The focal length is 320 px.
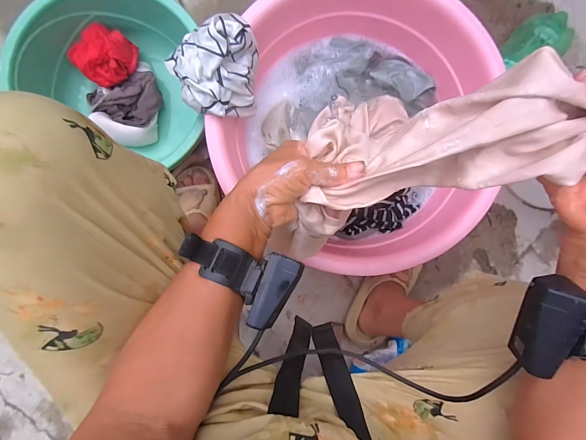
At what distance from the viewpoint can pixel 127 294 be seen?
25.6cm

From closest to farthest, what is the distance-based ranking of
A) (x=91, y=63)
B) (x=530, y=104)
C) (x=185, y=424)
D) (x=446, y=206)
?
1. (x=530, y=104)
2. (x=185, y=424)
3. (x=446, y=206)
4. (x=91, y=63)

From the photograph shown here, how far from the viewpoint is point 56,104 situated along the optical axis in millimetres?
219

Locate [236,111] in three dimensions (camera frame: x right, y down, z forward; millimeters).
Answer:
(-90, -171, 508)

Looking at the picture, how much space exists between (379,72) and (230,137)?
325 mm

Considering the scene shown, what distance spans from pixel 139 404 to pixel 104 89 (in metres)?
0.627

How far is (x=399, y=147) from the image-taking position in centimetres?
29.8

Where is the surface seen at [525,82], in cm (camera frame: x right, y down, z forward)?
(16.1, -9.5, 22.1)

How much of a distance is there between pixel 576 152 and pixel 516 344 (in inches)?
5.71

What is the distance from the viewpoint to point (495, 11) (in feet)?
2.318

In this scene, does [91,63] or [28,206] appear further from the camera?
[91,63]

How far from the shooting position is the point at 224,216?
0.291m

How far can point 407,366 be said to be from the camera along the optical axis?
14.26 inches

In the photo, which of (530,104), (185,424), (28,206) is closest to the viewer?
(28,206)

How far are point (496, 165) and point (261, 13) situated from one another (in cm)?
43.7

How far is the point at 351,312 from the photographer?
2.191 ft

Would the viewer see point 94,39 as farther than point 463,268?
No

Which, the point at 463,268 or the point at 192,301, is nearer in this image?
the point at 192,301

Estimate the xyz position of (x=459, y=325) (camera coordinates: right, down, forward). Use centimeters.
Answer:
(19.5, 12.3, 37.4)

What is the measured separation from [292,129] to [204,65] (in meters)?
0.210

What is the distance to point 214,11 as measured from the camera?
68.6 cm

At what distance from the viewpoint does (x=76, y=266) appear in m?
0.222

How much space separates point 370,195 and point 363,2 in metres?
0.421
